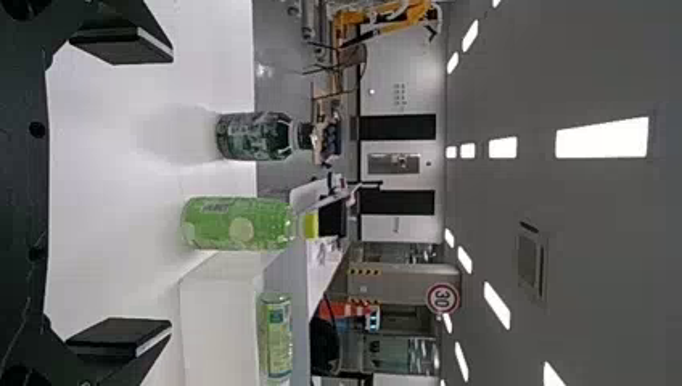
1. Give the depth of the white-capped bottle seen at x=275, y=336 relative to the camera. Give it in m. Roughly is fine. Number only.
0.6
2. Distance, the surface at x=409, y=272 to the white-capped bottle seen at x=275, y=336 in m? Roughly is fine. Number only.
8.3
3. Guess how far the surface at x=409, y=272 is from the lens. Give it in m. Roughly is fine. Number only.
8.5
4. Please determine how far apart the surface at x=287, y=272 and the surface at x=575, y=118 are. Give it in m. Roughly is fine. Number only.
3.5
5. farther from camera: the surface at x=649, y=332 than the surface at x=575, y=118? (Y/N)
N
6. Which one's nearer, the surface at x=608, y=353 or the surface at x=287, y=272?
surface at x=287, y=272
